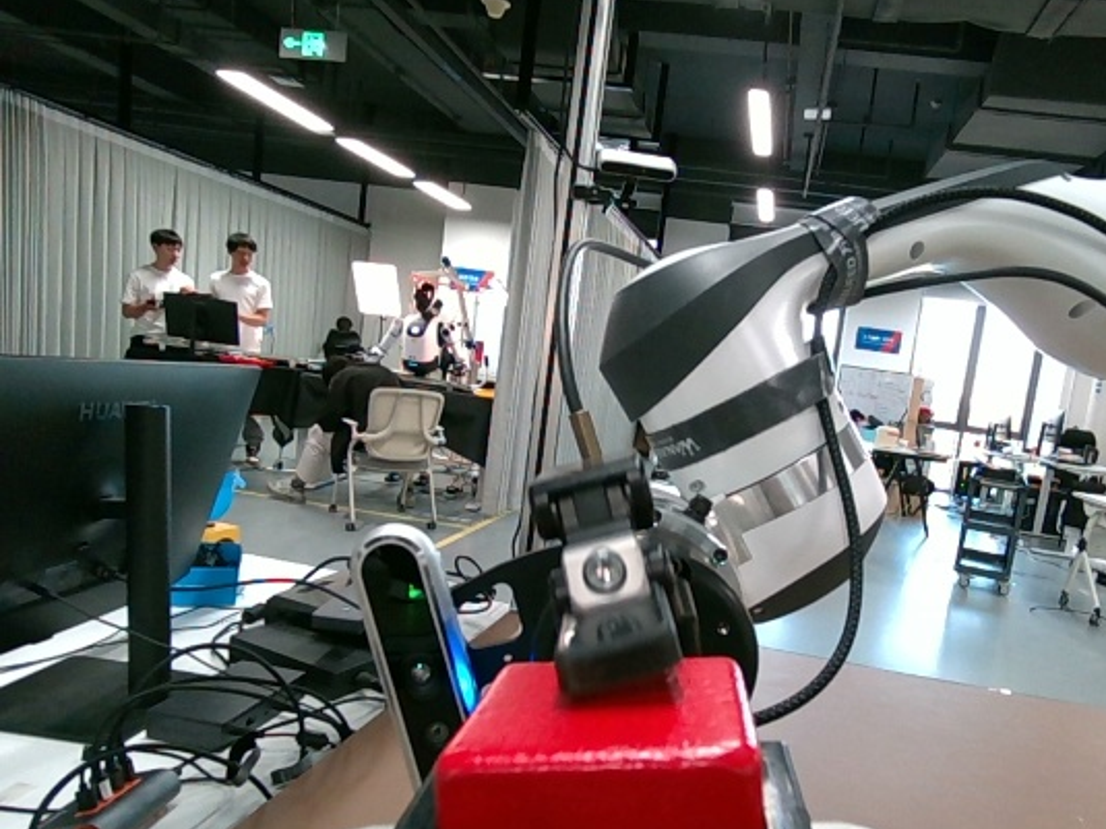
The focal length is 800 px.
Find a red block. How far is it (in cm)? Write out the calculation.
Position in the image: (604, 827)
Edges: (439, 821), (762, 810)
Apparent span = sqrt((762 - 439)**2 + (821 - 810)**2) = 323 px
Physical span ~ 4.7 cm
Depth = focal length * physical span / apparent span = 800 * 4.7 / 323 = 11.6 cm
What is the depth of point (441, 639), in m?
0.266
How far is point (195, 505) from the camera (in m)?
1.091
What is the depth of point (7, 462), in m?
0.744
